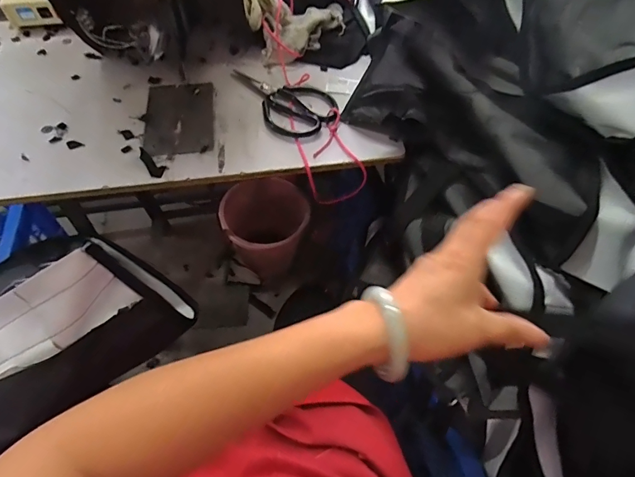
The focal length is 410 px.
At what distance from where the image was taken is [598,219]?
1.365ft

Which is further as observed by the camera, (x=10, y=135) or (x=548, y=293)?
(x=10, y=135)

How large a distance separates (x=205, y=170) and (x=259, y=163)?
0.071 m

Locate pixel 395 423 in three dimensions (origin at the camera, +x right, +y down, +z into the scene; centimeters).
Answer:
(14.1, 33.2, 73.2)

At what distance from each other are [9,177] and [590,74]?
26.72 inches

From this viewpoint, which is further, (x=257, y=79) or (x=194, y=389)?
(x=257, y=79)

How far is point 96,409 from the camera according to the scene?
0.858 feet

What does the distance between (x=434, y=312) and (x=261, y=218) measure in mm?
881

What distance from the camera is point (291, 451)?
43.1 centimetres

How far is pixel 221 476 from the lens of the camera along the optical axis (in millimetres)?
394

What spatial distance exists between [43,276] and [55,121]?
0.290m

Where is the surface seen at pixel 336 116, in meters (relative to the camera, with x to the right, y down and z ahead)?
(0.027, -0.173, 0.578)

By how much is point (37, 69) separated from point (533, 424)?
31.42 inches

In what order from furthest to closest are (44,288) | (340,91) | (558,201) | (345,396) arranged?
1. (340,91)
2. (345,396)
3. (558,201)
4. (44,288)

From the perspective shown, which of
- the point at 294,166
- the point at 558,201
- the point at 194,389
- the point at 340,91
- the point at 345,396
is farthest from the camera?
the point at 340,91

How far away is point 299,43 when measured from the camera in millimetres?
622

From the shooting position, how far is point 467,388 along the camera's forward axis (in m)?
0.428

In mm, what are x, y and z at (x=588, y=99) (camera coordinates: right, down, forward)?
(283, -145, 425)

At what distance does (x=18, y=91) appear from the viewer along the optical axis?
1.875 ft

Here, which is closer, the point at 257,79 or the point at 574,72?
the point at 574,72

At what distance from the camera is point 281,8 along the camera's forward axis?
0.624 metres

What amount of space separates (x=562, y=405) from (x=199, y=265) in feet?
3.185

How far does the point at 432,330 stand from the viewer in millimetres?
286
